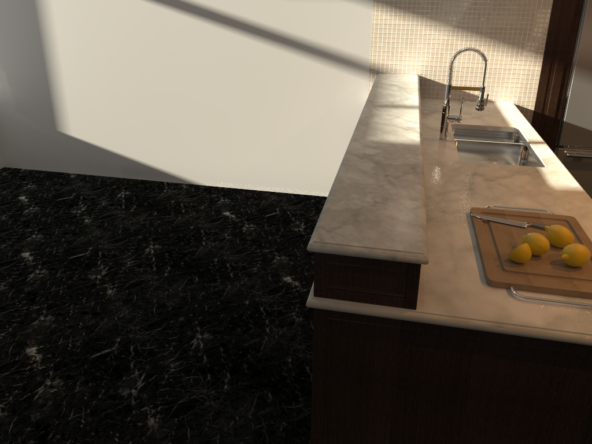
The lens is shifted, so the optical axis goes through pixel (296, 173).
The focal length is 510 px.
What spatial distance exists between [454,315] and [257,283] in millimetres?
1925

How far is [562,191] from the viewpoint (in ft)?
7.36

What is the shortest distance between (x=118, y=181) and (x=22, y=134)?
1.08 metres

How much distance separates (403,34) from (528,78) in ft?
3.20

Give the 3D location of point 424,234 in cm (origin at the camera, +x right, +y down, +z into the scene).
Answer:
(37, 17, 146)

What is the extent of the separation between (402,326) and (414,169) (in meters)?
0.69

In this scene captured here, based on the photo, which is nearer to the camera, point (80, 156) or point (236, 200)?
point (236, 200)

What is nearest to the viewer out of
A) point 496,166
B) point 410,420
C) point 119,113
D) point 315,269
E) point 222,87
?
point 315,269

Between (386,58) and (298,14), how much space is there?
0.77 m

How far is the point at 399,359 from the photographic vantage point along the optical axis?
152 cm

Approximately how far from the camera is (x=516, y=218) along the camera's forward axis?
1.96 m

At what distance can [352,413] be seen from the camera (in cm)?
163

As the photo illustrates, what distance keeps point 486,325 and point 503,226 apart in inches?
23.4

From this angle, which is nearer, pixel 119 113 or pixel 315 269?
pixel 315 269

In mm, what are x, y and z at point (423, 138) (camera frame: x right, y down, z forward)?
(747, -207, 2991)

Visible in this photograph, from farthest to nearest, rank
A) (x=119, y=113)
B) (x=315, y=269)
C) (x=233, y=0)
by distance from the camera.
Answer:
1. (x=119, y=113)
2. (x=233, y=0)
3. (x=315, y=269)

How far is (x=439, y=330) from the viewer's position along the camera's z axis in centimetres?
145

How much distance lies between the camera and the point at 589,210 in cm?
206

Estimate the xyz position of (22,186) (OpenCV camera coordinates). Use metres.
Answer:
(-2.49, 0.12, 4.64)

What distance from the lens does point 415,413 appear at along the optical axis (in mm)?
1575

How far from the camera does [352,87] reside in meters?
4.09

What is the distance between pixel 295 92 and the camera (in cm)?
421
